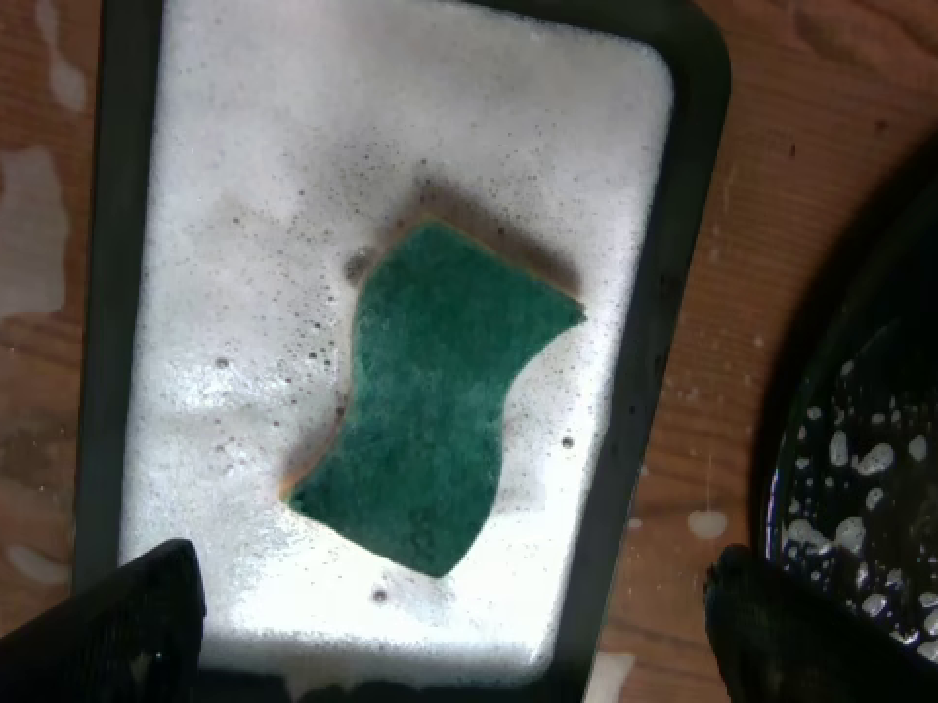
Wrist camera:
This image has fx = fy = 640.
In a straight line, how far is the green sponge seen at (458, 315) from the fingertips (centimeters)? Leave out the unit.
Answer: 13.2
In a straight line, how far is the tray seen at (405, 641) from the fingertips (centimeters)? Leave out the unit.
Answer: 18.1
